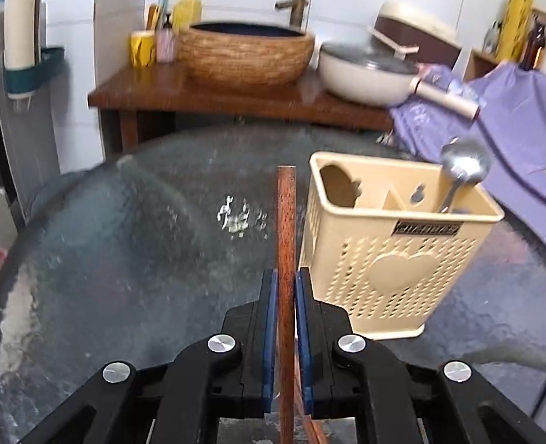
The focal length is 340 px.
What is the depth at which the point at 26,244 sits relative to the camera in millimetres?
337

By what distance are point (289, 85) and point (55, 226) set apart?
2.379 feet

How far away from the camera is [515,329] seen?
1.035 feet

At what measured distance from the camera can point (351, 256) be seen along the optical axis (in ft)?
0.735

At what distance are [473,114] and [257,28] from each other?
701 mm

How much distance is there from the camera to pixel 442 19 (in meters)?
1.015

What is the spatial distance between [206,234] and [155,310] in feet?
0.400

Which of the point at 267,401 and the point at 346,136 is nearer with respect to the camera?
the point at 267,401

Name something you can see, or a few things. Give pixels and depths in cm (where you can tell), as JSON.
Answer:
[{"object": "woven basin", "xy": [247, 53], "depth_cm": 72.5}, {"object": "round dark glass table", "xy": [122, 261]}, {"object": "metal spoon", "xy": [464, 164], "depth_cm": 25.2}, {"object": "beige perforated utensil holder", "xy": [394, 255], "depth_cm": 22.6}, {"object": "white pan", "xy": [372, 69], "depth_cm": 73.6}, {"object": "brown wooden chopstick", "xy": [286, 216]}]

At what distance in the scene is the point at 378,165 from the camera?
25.8cm

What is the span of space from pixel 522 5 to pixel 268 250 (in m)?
1.260

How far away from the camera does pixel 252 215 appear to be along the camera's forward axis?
44.0cm

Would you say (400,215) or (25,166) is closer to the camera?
(400,215)

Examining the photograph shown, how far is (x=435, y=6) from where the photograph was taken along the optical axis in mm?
986

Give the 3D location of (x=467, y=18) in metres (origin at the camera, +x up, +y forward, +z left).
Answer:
(0.787, 1.002, -0.765)

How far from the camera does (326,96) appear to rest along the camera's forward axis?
85.3cm

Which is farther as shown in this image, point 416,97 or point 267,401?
point 416,97

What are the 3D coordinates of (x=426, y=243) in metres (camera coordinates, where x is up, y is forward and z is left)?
(-0.016, 0.220, -0.107)
